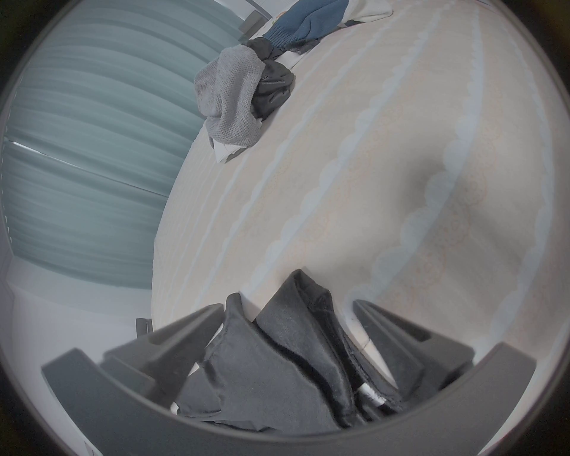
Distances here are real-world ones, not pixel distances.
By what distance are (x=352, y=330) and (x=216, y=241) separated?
21.0cm

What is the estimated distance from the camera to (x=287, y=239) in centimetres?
13.6

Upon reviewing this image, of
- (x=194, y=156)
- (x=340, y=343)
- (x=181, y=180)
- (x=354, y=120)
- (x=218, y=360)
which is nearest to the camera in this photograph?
(x=340, y=343)

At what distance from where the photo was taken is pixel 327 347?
82 millimetres

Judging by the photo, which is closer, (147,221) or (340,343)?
(340,343)

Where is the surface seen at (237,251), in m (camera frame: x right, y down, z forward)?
(-0.058, 0.029, 0.182)

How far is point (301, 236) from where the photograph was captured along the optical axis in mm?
127

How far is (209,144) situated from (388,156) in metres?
0.558

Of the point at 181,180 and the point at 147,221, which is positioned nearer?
the point at 181,180

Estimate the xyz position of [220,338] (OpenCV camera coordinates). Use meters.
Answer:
(-0.081, 0.139, 0.160)

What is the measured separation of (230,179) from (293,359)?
0.253m

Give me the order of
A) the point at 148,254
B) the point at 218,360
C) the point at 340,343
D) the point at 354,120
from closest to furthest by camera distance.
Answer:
the point at 340,343 < the point at 354,120 < the point at 218,360 < the point at 148,254

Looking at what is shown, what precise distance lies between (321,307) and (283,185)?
0.378 feet

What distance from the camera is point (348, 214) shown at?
10.4 cm

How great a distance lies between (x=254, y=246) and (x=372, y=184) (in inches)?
4.89

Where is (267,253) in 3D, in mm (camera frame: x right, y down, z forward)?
(-17, 24, 148)

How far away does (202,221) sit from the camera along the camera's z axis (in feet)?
0.973

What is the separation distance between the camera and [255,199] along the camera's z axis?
0.180 meters

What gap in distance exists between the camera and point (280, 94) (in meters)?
0.192

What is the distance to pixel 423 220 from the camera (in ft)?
0.235

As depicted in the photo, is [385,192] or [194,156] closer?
[385,192]

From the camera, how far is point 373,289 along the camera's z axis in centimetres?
8.3

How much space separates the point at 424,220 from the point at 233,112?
0.243 meters
